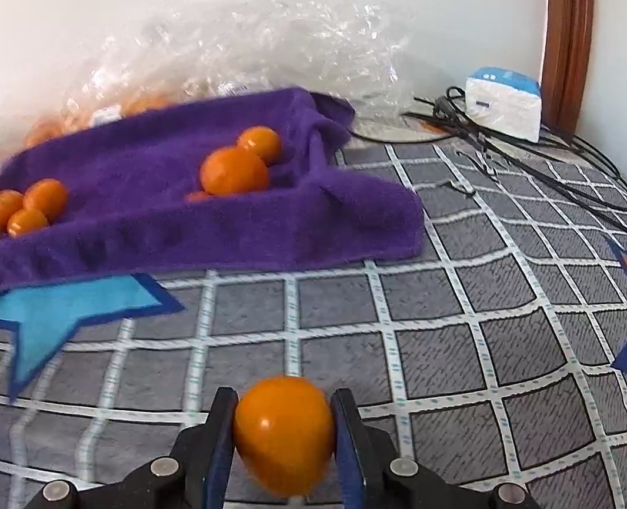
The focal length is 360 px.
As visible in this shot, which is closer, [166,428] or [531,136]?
[166,428]

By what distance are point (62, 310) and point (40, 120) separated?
38.6 centimetres

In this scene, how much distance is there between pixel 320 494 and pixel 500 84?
1.313 ft

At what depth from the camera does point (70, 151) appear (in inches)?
12.59

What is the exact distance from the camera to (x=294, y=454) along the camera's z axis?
8.9cm

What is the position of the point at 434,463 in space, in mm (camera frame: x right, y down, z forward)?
(46, 75, 112)

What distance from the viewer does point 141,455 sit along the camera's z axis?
0.114m

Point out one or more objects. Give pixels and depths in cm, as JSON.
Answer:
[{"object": "white charger", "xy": [503, 104], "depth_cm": 33.3}]

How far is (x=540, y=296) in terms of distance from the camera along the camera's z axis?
0.514 feet

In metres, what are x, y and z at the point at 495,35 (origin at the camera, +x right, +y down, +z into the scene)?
(0.271, -0.333, 0.416)

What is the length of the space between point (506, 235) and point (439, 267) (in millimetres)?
50

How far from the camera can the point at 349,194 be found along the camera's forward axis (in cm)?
18.6

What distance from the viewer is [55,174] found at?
12.22 inches

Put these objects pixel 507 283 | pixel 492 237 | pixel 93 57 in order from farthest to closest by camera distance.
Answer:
pixel 93 57, pixel 492 237, pixel 507 283

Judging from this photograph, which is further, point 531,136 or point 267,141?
point 531,136

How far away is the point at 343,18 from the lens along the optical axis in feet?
1.126

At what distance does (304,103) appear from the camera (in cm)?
30.4

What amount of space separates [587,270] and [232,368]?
219 mm
